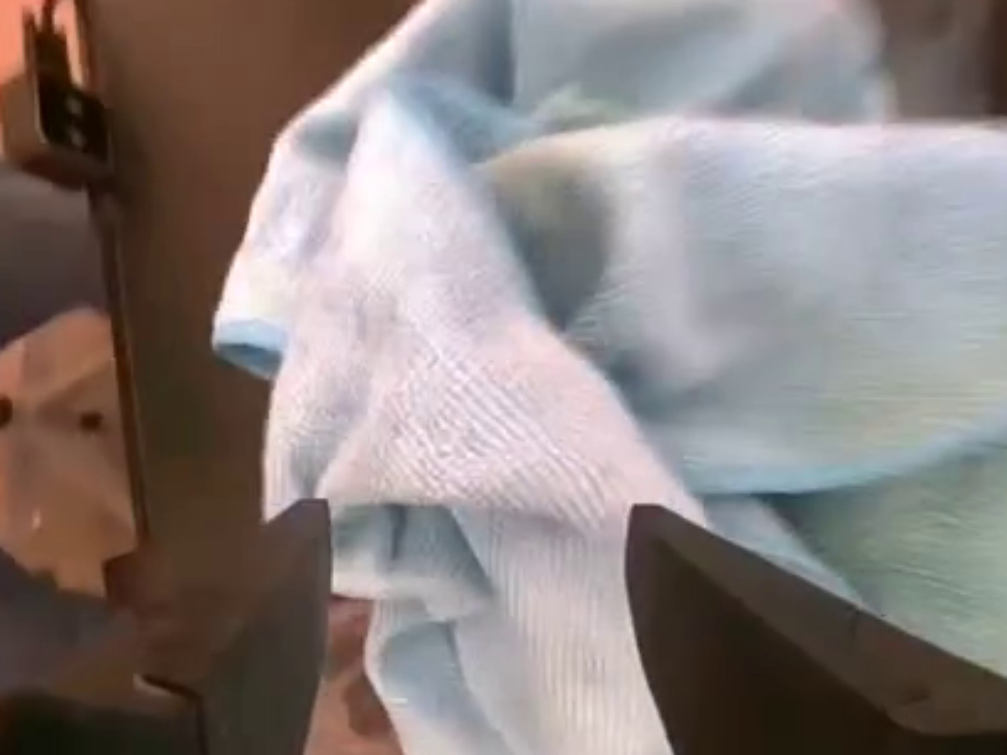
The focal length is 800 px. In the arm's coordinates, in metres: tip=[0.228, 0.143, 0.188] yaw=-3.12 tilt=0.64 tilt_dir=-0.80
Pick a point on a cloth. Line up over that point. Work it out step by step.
Cloth: at (623, 282)
Going straight down, the gripper lands at: (554, 516)
Offset right in the image ≈ 0.008 m
Offset up in the image ≈ 0.044 m
Image right, in the arm's axes = (cos(yaw), sin(yaw)) = (cos(-3.12), sin(-3.12)) = (-1.000, -0.022)
Image up, in the arm's axes = (-sin(yaw), cos(yaw)) = (0.022, -1.000)
Move = offset right · image right + offset up · image up = 0.008 · (-1.000, -0.022) + 0.044 · (0.022, -1.000) = (-0.007, -0.044) m
New position = tip + move = (0.228, 0.143) + (-0.007, -0.044) = (0.221, 0.099) m
Length of the move = √((-0.007)² + (-0.044)²) = 0.045 m
Already lined up (within 0.02 m)? 0.045 ≥ 0.02, so no
